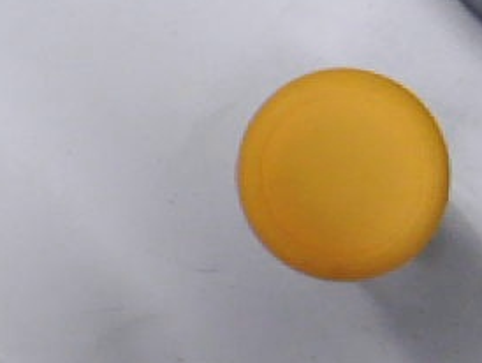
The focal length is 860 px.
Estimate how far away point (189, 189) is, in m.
0.23
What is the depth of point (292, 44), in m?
0.23
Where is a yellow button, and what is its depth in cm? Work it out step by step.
Position in the image: (343, 154)
Opposite edges: (343, 69), (343, 279)
Apparent size = 279 - 69 = 210 px
Real size: about 3.7 cm
Distance = focal length * real size / apparent size = 860 * 3.7 / 210 = 15.2 cm
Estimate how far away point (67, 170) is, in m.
0.24
